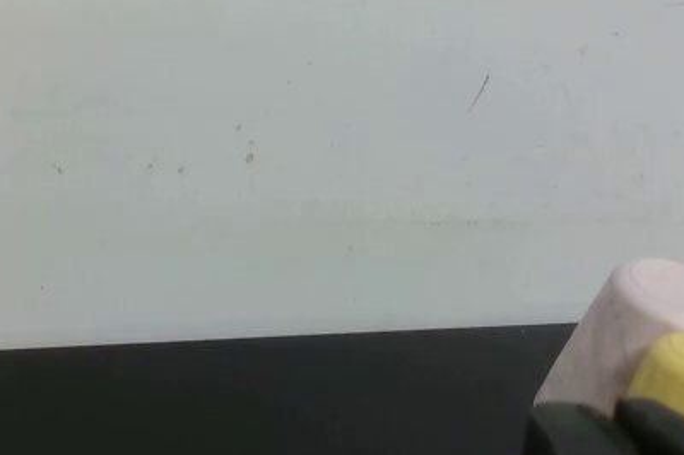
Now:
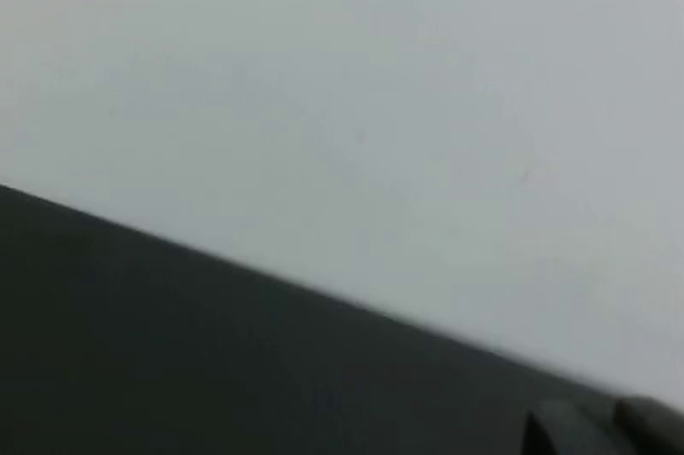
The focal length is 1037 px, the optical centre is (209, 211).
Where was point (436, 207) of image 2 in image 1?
[184, 224]
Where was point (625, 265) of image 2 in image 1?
[394, 220]
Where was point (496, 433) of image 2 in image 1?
[317, 448]
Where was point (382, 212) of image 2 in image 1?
[128, 248]
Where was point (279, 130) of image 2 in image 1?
out of view
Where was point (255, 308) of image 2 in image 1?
[18, 404]
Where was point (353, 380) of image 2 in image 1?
[147, 449]
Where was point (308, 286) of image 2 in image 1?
[78, 352]
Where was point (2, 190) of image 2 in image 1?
out of view
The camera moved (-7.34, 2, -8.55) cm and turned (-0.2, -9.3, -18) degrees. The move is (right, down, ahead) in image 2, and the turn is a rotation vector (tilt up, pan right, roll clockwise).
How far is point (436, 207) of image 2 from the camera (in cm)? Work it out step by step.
In image 1: (184, 224)
Lens distortion: small
Corrected for the turn = (184, 224) rotated by (0.2, 9.3, 18) degrees = (348, 239)
Parallax in x = 348 − 436 = -88 px
Pixels from centre = 348 − 209 = 139 px
Depth = (focal length × move right − pixels from centre × move ahead) ÷ parallax = (1037 × (-7.34) − 139 × (-8.55)) ÷ (-88) = (-7611.58 − (-1188.45)) ÷ (-88) = -6423.13 ÷ (-88) = 73.0 cm
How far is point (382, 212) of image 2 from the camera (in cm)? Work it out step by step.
In image 1: (128, 248)
Lens distortion: small
Corrected for the turn = (128, 248) rotated by (0.2, 9.3, 18) degrees = (287, 244)
Parallax in x = 287 − 382 = -95 px
Pixels from centre = 287 − 209 = 78 px
Depth = (focal length × move right − pixels from centre × move ahead) ÷ parallax = (1037 × (-7.34) − 78 × (-8.55)) ÷ (-95) = (-7611.58 − (-666.9)) ÷ (-95) = -6944.68 ÷ (-95) = 73.1 cm
